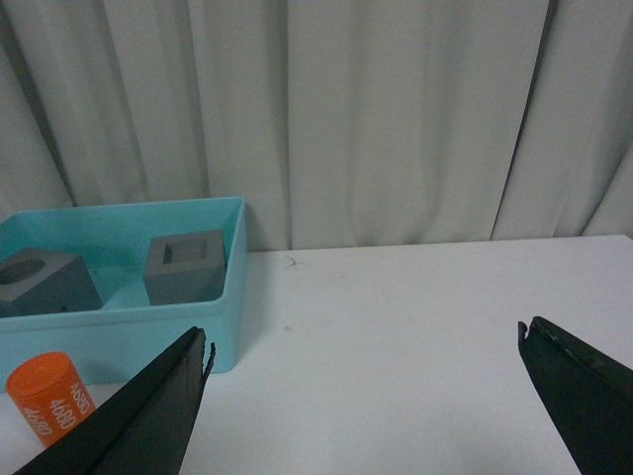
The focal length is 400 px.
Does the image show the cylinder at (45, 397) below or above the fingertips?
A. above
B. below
B. below
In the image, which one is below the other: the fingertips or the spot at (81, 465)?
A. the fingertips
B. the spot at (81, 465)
B. the spot at (81, 465)
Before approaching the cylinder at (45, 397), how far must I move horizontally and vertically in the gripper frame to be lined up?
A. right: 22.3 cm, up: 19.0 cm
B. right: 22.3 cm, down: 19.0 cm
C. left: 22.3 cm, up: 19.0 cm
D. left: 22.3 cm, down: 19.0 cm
D. left: 22.3 cm, down: 19.0 cm
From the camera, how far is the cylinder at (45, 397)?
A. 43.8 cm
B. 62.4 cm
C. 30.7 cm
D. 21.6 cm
C. 30.7 cm
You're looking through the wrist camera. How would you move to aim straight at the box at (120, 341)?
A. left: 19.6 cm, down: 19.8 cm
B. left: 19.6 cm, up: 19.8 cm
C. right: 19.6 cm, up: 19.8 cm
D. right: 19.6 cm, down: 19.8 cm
A. left: 19.6 cm, down: 19.8 cm
